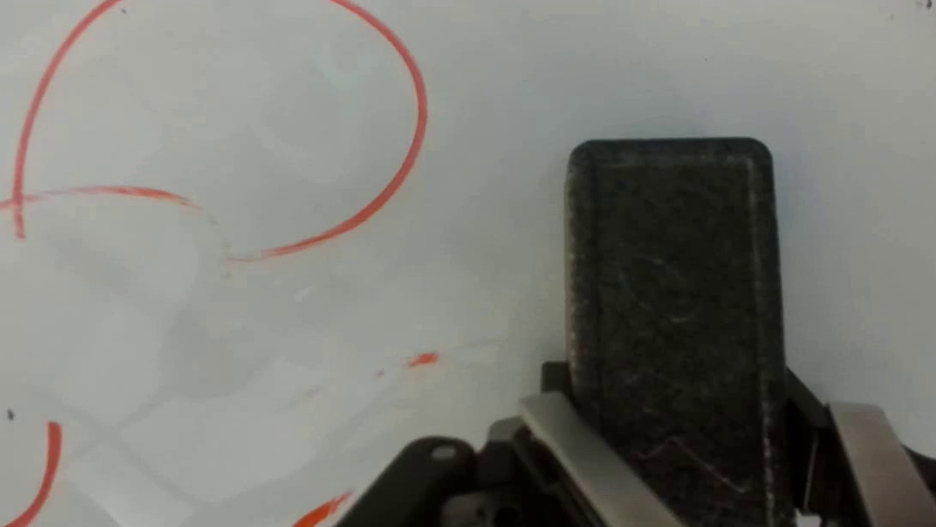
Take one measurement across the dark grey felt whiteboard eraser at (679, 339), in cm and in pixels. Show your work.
Actual size ≈ 4.8 cm
Edges: (567, 346), (782, 333)
Size in the image = √((782 − 567)² + (346 − 333)²) = 215 px
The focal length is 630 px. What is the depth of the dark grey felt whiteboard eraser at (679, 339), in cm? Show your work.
Distance = focal length × actual size / size in the image = 630 × 4.8 / 215 = 14.1 cm
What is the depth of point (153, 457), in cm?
17.0
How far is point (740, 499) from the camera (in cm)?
13.5
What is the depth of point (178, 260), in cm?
17.7
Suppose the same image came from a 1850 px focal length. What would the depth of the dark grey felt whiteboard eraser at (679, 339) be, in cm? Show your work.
Distance = focal length × actual size / size in the image = 1850 × 4.8 / 215 = 41.3 cm
